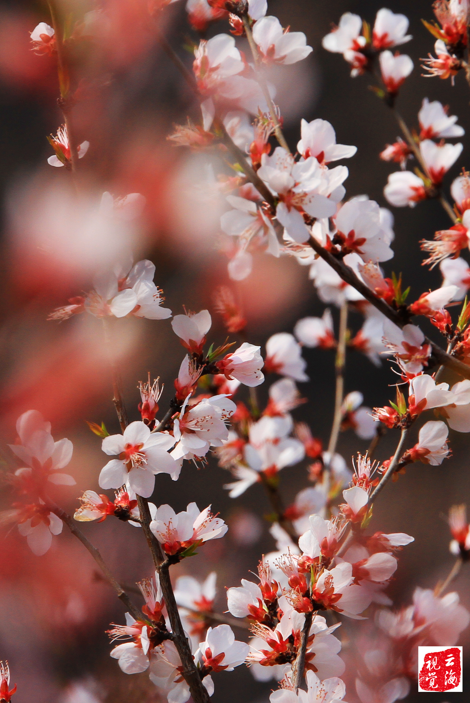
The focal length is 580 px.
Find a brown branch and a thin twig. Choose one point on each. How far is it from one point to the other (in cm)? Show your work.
Brown branch: pixel (97, 559), depth ≈ 16.0 cm
Thin twig: pixel (264, 83), depth ≈ 18.6 cm
Difference in the image plane ≈ 15.2 cm
Depth difference = 18.6 − 16.0 = 2.6 cm
Straight-line distance = √(difference in the image plane² + depth difference²) = √(15.2² + 2.6²) = 15.4 cm
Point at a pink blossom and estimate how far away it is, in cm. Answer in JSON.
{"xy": [296, 190], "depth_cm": 16.3}
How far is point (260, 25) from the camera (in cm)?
19.1
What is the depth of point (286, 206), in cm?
16.5
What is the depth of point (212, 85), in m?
0.176
